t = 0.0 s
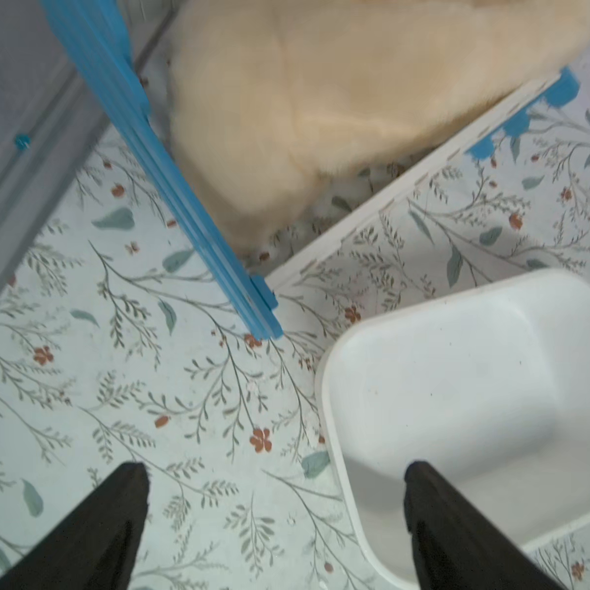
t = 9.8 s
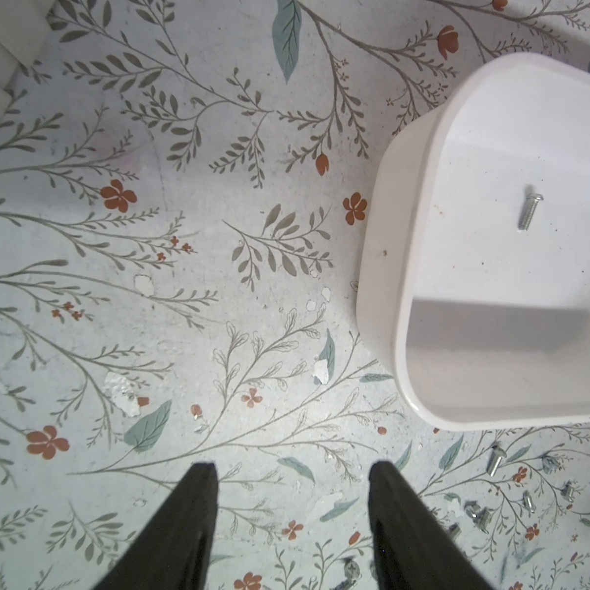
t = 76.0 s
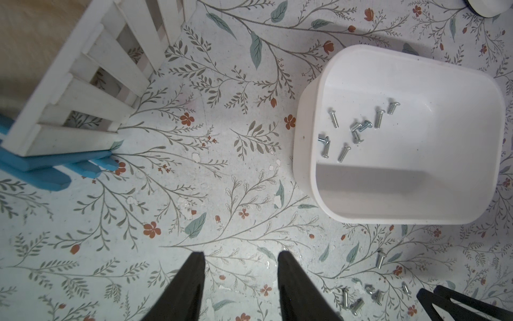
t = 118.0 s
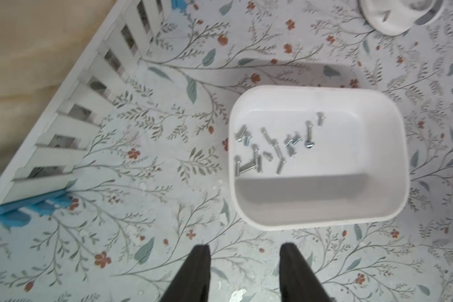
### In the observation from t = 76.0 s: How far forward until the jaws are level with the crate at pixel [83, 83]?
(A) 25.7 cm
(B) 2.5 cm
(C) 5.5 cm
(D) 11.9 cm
(C)

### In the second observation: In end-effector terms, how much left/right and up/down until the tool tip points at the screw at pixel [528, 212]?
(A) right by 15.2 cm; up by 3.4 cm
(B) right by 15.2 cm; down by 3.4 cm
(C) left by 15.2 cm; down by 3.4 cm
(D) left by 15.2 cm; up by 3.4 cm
(A)

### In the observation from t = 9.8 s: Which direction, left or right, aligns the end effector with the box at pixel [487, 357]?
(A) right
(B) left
(A)

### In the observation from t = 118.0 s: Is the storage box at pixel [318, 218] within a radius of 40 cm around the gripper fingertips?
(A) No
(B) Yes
(B)

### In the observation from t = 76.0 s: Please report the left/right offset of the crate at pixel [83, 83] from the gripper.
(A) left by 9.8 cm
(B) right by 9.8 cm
(A)

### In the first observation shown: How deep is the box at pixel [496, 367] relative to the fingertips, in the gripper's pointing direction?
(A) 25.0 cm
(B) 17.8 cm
(B)

